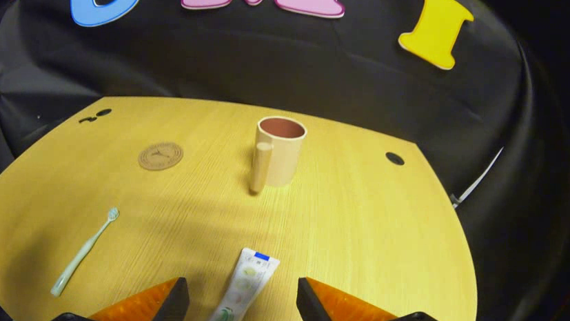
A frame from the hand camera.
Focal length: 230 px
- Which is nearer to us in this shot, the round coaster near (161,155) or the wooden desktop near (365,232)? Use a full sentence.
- Out of the round coaster near (161,155) and the wooden desktop near (365,232), closest to the camera is the wooden desktop.
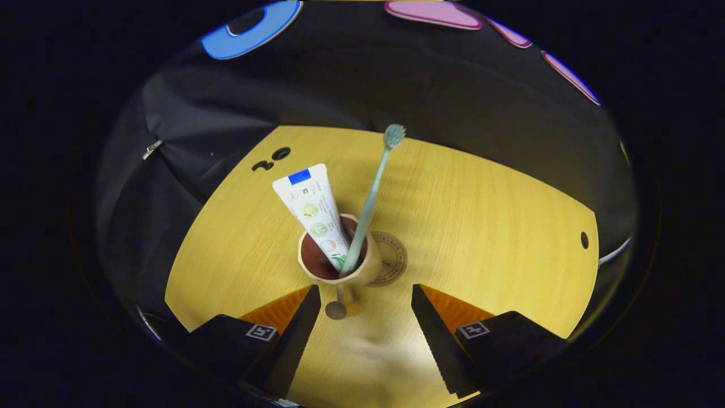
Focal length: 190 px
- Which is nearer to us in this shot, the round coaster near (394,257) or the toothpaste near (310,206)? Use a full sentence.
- Out of the round coaster near (394,257) and the toothpaste near (310,206), closest to the camera is the toothpaste.
